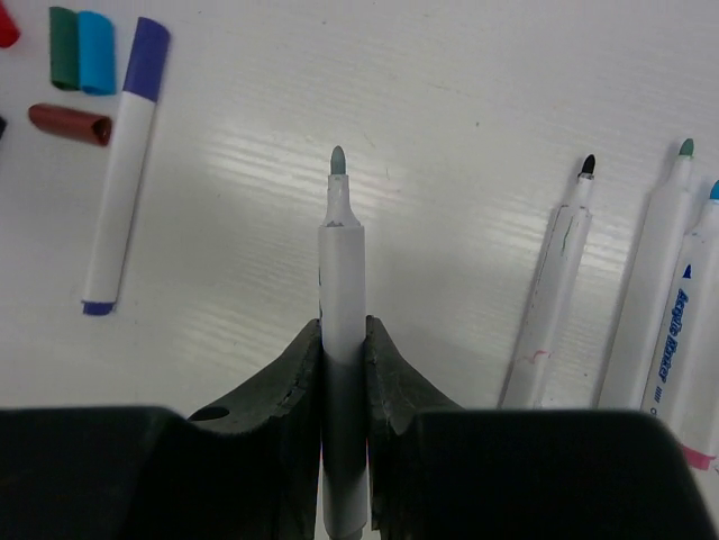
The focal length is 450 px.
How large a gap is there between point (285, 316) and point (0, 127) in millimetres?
149

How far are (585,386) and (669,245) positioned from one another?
0.190ft

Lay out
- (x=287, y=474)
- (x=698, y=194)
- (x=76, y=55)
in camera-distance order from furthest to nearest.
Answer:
(x=76, y=55) → (x=698, y=194) → (x=287, y=474)

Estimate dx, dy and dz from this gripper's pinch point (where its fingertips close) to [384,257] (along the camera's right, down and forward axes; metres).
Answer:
(0.014, -0.025, 0.023)

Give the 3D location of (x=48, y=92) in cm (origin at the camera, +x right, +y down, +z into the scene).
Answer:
(-13.4, -7.7, 18.8)

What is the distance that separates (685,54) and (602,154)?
4.4 cm

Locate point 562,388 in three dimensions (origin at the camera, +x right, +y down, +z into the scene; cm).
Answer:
(7.5, 4.3, 16.6)

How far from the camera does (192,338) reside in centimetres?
18.5

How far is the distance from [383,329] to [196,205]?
0.10 metres

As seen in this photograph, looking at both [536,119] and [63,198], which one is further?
[63,198]

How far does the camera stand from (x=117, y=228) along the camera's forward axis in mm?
186

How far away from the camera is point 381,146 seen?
0.560 ft

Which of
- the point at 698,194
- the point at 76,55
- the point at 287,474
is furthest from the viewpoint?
the point at 76,55

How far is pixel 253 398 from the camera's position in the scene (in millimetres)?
83

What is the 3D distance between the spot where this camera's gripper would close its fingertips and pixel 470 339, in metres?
0.05

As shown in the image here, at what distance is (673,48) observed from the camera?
0.510 feet

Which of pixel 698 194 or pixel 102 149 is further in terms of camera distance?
pixel 102 149

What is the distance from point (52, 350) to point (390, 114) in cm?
17.7

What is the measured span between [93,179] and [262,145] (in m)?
0.08

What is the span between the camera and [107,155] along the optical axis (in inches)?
7.32

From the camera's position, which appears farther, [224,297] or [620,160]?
[224,297]

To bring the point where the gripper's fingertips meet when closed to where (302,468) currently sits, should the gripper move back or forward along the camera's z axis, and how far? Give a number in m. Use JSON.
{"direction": "back", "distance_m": 0.067}

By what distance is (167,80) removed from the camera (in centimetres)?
18.0

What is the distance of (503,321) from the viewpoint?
0.17m

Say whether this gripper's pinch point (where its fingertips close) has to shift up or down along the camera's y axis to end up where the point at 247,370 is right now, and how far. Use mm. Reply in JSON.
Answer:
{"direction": "down", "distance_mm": 21}

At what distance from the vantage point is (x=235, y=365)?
0.18 metres

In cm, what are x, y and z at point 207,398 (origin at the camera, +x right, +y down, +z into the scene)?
(-6.5, 5.3, 18.5)
